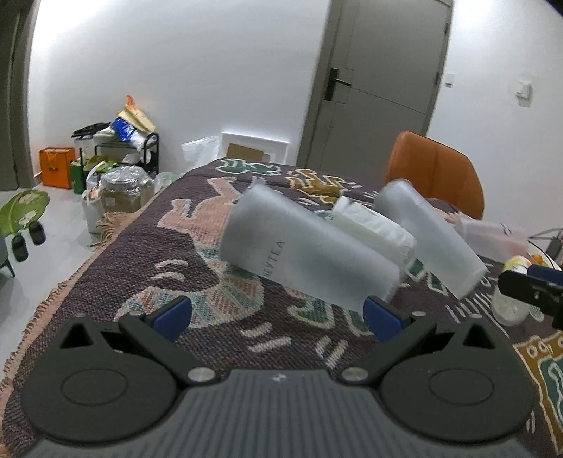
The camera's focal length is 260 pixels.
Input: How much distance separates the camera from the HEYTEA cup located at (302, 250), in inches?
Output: Its depth is about 7.9 inches.
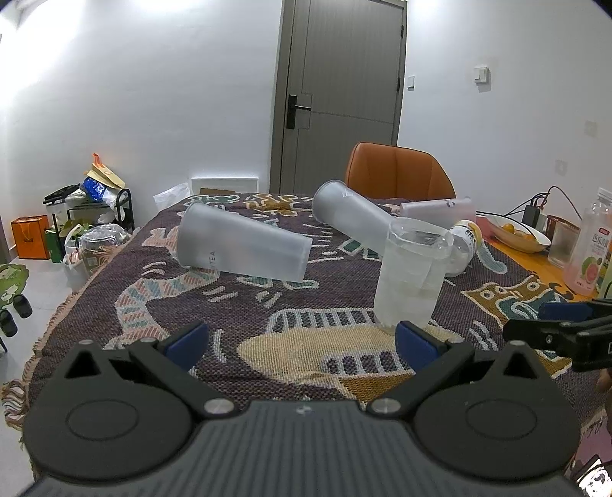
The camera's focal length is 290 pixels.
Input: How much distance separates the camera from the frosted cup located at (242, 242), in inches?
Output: Its depth is about 12.4 inches.
